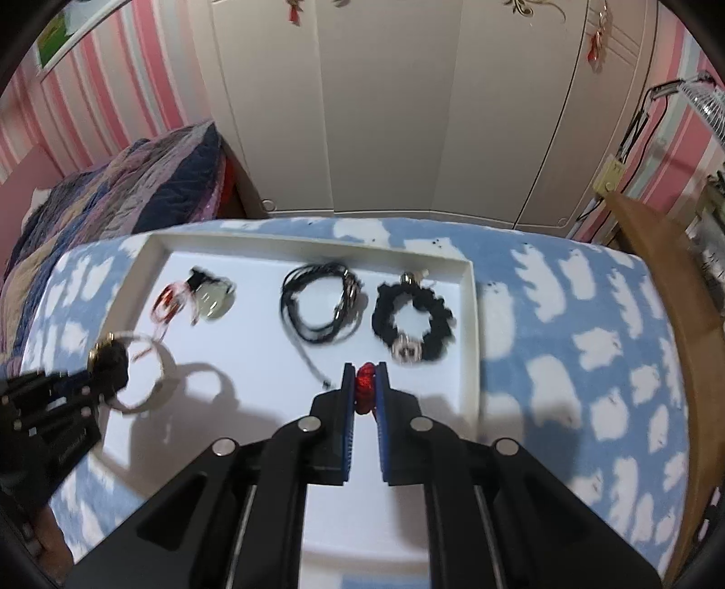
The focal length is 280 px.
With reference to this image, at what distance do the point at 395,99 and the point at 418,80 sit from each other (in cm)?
9.8

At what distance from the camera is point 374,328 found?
209mm

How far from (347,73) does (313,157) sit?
1.112 feet

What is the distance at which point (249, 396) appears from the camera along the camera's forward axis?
188mm

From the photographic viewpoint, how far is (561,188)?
86.6 centimetres

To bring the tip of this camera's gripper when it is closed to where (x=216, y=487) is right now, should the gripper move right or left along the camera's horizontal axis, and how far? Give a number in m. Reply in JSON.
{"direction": "left", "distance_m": 0.034}

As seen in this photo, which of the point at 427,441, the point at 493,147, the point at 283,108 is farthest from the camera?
the point at 493,147

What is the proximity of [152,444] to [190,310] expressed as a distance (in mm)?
129

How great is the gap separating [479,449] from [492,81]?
0.93 metres

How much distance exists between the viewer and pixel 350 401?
88mm

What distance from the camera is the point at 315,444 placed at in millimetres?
69

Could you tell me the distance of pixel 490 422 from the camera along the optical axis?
180 millimetres

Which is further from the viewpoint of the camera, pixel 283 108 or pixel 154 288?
pixel 283 108

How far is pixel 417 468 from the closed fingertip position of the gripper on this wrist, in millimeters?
70

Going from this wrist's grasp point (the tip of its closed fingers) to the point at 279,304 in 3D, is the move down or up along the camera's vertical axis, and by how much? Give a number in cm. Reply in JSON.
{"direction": "up", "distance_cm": 3.1}

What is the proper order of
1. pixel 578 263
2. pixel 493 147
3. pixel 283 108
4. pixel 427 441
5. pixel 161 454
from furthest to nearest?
pixel 493 147 → pixel 283 108 → pixel 578 263 → pixel 161 454 → pixel 427 441

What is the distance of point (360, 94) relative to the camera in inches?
26.65

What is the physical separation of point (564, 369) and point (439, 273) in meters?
0.15

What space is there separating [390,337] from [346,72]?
79.9 cm

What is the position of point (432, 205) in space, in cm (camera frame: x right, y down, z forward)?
(27.7, -37.2, 105.0)

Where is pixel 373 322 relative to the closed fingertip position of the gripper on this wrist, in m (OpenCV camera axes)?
(0.006, -0.018, 0.081)

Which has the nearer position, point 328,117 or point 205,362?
point 205,362

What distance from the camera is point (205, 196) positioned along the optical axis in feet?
2.42

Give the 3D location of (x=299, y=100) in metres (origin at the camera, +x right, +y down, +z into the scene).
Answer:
(-0.200, -0.616, 0.691)

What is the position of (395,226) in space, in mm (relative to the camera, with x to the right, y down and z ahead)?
(32, -73, 276)

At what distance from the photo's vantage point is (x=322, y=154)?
2.879 feet

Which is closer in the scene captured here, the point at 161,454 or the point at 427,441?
the point at 427,441
